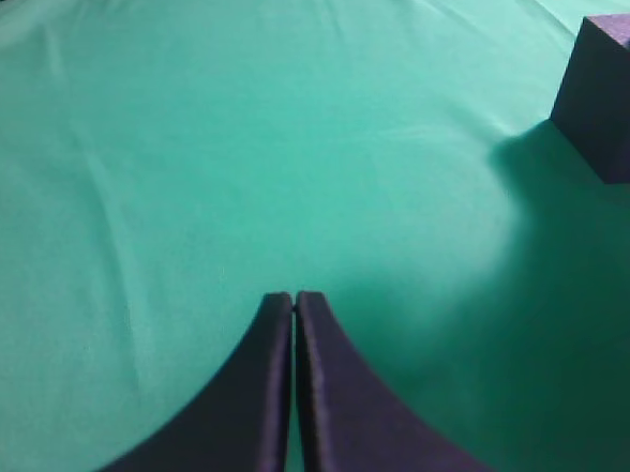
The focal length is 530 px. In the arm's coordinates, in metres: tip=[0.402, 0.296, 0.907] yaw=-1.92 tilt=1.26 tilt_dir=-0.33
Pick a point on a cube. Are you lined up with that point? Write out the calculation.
Cube: at (598, 99)
Spot straight below the gripper: below the picture
Error right in the picture ≈ 0.179 m
Error up in the picture ≈ 0.212 m
Picture right, in the arm's axes = (cos(yaw), sin(yaw)) = (cos(-1.92), sin(-1.92)) = (-0.342, -0.940)
Picture up, in the arm's axes = (-sin(yaw), cos(yaw)) = (0.940, -0.342)
Move = error right × picture right + error up × picture up = 0.179 × (-0.342, -0.940) + 0.212 × (0.940, -0.342) = (0.138, -0.241) m
Goal = tip + move = (0.402, 0.296) + (0.138, -0.241) = (0.540, 0.055) m
Distance to move = √(0.138² + (-0.241)²) = 0.278 m
Lined up (within 0.02 m)? 0.278 ≥ 0.02, so no
